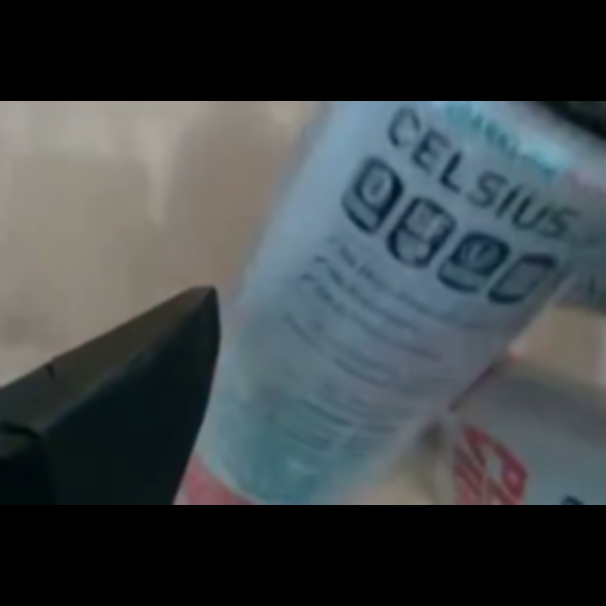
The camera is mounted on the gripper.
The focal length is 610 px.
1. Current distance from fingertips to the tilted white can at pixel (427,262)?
0.019 m.
